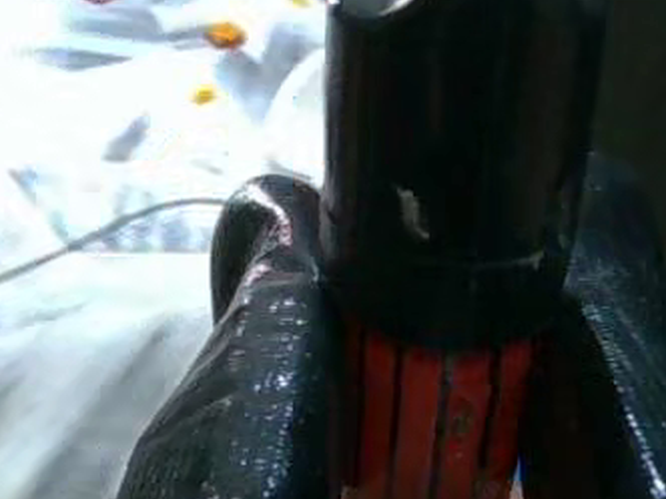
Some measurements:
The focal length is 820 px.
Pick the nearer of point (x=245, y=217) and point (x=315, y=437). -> point (x=315, y=437)
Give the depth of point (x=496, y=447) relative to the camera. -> about 3.2 inches
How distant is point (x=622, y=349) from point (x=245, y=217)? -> about 1.8 inches
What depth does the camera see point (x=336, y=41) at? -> about 2.6 inches
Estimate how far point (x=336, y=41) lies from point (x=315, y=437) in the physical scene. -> about 1.2 inches
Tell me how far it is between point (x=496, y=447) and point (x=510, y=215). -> about 1.1 inches
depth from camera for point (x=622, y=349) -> about 2.6 inches
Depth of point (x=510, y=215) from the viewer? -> about 2.6 inches
